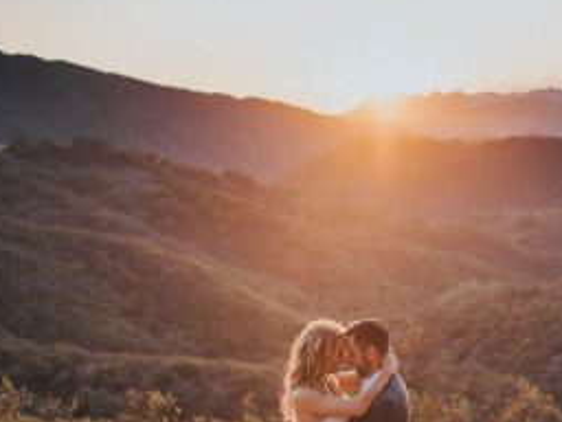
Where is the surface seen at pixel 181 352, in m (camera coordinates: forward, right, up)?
(47.43, -5.92, -8.57)

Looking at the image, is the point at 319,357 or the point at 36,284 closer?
the point at 319,357

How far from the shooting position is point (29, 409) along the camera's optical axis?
92.3ft

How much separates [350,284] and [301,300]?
784 centimetres

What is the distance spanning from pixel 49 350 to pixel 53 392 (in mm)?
5109

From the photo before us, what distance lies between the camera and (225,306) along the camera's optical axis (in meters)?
54.1

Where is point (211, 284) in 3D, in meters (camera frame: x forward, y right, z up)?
(57.41, -4.90, -5.42)

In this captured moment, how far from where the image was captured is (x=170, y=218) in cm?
8073

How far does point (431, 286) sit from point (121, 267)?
108ft

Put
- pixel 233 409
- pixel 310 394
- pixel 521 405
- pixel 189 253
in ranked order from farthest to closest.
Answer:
1. pixel 189 253
2. pixel 233 409
3. pixel 521 405
4. pixel 310 394

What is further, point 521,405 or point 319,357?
point 521,405

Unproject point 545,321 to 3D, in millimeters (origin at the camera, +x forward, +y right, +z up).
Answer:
(45482, 15877, -6643)

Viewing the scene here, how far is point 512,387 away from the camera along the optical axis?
3193 cm

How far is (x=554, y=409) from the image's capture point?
13.0 m

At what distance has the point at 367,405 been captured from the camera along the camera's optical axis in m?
5.25

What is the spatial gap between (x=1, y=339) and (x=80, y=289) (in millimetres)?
12754

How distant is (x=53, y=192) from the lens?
79.1 m

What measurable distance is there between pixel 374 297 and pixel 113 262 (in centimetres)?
2362

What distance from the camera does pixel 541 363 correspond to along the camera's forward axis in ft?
133

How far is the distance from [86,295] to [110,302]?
5.13ft

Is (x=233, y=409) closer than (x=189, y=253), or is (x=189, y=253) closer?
(x=233, y=409)

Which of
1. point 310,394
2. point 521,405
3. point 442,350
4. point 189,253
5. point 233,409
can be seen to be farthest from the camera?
point 189,253

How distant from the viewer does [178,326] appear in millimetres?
51630
